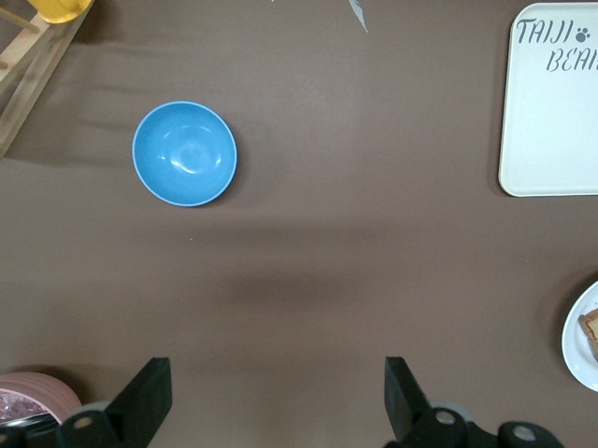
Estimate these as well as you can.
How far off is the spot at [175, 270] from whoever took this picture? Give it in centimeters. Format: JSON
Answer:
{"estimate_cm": 54.8}
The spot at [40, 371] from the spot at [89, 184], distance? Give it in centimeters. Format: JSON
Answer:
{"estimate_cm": 31.7}
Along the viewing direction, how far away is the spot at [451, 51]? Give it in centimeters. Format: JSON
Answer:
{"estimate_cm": 50.3}
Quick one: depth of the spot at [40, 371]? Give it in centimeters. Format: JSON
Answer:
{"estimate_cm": 57.2}
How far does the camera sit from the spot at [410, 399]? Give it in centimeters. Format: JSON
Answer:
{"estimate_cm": 11.6}
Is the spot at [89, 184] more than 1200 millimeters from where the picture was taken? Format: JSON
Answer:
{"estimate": false}
